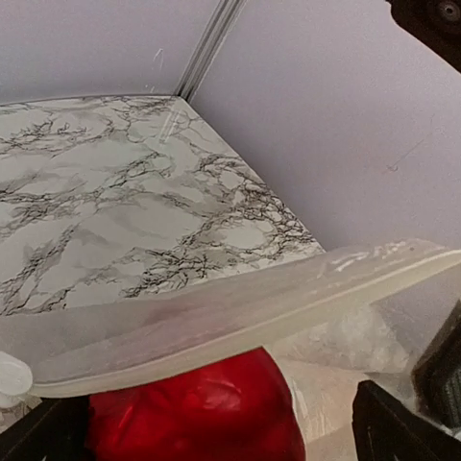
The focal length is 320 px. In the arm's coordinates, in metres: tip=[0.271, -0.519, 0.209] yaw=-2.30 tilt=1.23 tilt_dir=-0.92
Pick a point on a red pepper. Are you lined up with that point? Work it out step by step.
Red pepper: at (225, 410)
Going straight down, the gripper lands at: (218, 405)
Offset right in the picture ≈ -0.005 m, ignoring height (the point only appears right of the landing spot because of the viewpoint)
Offset up in the picture ≈ -0.005 m
Picture right, in the arm's axes = (cos(yaw), sin(yaw)) = (cos(-2.30), sin(-2.30)) = (-0.666, -0.746)
Picture up, in the arm's axes = (-sin(yaw), cos(yaw)) = (0.746, -0.666)
Move = offset right × picture right + offset up × picture up = -0.005 × (-0.666, -0.746) + (-0.005) × (0.746, -0.666) = (0.000, 0.007) m
New position = tip + move = (0.271, -0.519) + (0.000, 0.007) = (0.271, -0.512) m
Distance to move = √(0.000² + 0.007²) = 0.007 m
Lined up (within 0.02 m)? 0.007 < 0.02, so yes
